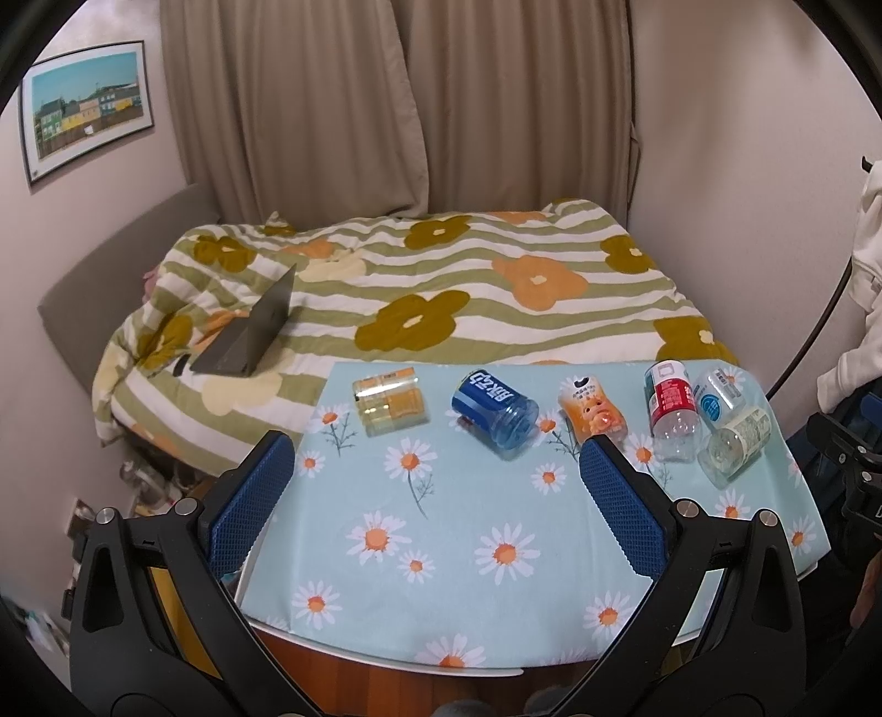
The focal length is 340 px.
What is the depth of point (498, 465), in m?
0.369
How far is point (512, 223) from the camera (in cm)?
131.2
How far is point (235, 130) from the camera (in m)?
1.173
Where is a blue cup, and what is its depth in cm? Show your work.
Location: (494, 408)
Endpoints: (479, 430), (514, 390)
Span in the image = sqrt((514 - 479)^2 + (430 - 390)^2) = 53 px
True span: about 6.0 cm
Depth = focal length * true span / span in the image = 340 * 6.0 / 53 = 38.5 cm
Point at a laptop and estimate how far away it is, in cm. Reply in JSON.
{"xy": [251, 331], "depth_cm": 71.1}
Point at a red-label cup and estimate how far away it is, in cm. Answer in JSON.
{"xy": [672, 408], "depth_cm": 33.1}
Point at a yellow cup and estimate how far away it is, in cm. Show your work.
Location: (391, 407)
Endpoints: (358, 410), (421, 393)
Span in the image = sqrt((421 - 358)^2 + (410 - 393)^2) = 65 px
True span: about 7.9 cm
Depth = focal length * true span / span in the image = 340 * 7.9 / 65 = 41.3 cm
